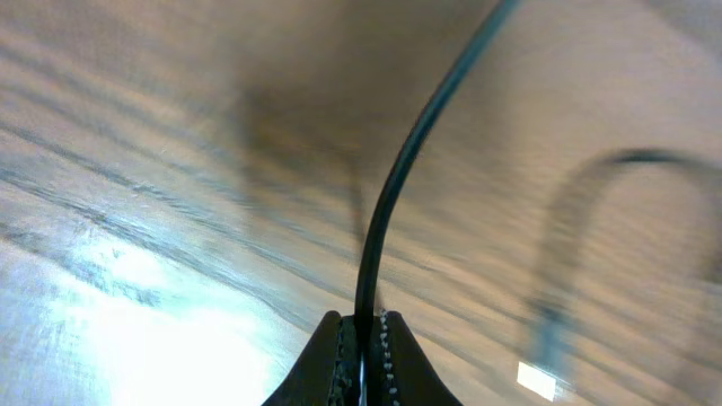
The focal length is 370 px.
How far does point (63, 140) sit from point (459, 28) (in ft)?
0.476

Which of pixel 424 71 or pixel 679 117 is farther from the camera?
pixel 679 117

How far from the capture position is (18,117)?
110mm

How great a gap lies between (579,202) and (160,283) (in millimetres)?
186

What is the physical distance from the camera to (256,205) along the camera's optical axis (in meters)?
0.135

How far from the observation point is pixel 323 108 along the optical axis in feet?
0.445

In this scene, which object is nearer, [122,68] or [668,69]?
[122,68]

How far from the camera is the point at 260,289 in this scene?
141 millimetres

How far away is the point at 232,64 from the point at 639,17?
183 mm

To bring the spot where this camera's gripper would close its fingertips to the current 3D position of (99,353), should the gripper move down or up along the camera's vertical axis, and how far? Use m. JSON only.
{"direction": "down", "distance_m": 0.019}

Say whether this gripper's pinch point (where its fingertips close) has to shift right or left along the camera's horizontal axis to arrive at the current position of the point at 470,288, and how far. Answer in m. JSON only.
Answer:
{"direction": "right", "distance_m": 0.050}

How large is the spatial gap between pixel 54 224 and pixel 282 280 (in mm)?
77

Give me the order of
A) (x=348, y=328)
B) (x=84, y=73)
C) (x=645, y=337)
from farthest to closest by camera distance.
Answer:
1. (x=645, y=337)
2. (x=84, y=73)
3. (x=348, y=328)

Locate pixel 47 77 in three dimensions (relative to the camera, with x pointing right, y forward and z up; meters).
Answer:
(-0.096, 0.111, 0.039)

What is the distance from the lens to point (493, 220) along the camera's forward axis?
0.541 feet

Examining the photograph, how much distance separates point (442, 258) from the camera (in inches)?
6.34

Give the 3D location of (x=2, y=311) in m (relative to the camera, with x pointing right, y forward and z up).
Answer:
(-0.117, 0.118, -0.035)

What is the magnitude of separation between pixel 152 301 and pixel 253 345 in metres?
0.041

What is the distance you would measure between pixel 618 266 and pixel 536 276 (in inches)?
2.10

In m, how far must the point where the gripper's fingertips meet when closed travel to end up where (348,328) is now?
0.009

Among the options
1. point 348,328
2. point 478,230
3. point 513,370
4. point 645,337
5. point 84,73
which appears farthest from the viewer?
point 645,337

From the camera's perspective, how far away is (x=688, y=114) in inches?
7.40

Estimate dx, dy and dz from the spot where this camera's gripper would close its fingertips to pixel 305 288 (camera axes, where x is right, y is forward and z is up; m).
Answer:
(-0.022, 0.050, 0.000)

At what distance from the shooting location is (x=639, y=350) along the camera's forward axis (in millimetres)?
209

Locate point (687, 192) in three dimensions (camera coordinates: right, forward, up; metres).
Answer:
(0.177, 0.198, 0.006)

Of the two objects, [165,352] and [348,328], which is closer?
[348,328]

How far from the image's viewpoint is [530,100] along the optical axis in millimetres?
160
